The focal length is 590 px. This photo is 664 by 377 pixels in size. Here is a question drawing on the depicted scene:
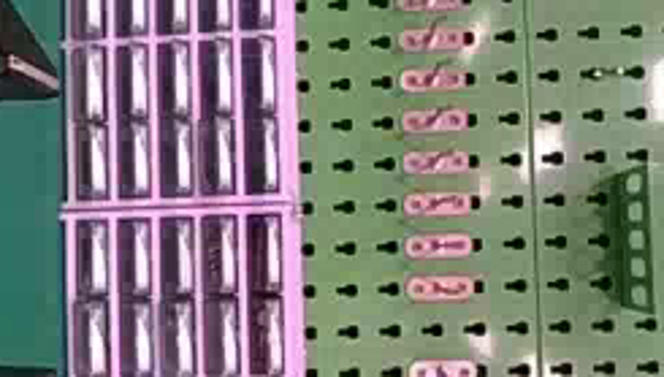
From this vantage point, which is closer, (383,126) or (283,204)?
(283,204)

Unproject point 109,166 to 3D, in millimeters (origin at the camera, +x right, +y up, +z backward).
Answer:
(-217, 21, -564)

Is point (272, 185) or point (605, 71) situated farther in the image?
point (605, 71)

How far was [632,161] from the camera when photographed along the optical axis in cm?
70.5

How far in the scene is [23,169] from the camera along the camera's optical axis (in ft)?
1.634

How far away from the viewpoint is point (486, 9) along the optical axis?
28.67 inches

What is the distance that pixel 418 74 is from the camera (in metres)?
0.721

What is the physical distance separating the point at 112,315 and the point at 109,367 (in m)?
0.049

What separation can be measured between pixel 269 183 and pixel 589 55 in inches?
16.84

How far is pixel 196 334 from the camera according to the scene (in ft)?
1.768

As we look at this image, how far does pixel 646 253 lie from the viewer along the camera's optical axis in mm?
635

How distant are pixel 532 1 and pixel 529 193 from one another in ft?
0.761

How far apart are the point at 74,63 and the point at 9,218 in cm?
17.8

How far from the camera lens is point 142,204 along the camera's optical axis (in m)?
0.558

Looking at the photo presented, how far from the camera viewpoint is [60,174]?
1.847ft

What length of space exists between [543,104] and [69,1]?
53.4 cm

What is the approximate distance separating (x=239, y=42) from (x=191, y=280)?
0.234 m

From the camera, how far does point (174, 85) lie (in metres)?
0.570

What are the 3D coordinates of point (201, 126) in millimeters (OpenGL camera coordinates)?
(-126, 59, -566)

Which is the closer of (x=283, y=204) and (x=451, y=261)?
(x=283, y=204)

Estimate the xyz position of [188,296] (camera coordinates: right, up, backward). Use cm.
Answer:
(-13.6, -10.3, -54.2)
